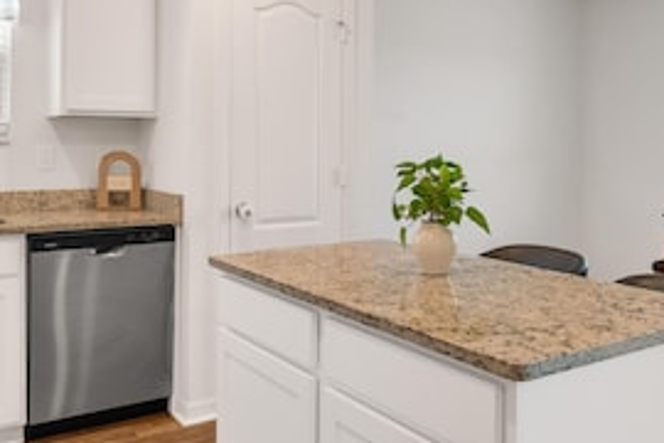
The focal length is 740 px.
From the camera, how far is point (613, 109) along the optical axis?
5705 mm

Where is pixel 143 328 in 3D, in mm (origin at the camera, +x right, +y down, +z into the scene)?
(-829, 454, 3458)

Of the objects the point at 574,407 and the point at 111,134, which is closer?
the point at 574,407

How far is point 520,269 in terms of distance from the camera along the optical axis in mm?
2169

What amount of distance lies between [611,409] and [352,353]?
570 millimetres

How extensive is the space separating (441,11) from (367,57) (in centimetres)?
165

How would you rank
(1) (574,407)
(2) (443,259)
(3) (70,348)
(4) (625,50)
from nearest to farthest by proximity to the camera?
(1) (574,407) < (2) (443,259) < (3) (70,348) < (4) (625,50)

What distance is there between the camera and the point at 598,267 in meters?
5.96

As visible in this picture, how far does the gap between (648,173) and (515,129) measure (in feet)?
3.42

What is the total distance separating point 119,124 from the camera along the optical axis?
12.8ft

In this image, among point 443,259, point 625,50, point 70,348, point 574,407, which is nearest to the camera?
point 574,407

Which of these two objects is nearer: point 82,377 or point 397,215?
point 397,215

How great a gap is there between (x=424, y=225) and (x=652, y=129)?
4.05 metres

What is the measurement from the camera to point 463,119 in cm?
535

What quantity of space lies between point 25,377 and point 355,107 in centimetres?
190

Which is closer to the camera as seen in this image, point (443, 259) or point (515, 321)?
point (515, 321)

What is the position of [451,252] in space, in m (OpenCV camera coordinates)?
(0.34, 0.08, 2.07)

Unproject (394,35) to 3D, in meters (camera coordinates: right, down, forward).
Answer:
(0.44, -1.29, 4.95)

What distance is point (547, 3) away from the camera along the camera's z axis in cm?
567

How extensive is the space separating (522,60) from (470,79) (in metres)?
0.55

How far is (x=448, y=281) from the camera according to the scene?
200 cm

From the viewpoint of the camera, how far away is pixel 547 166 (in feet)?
19.1

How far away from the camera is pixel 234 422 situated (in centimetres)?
234
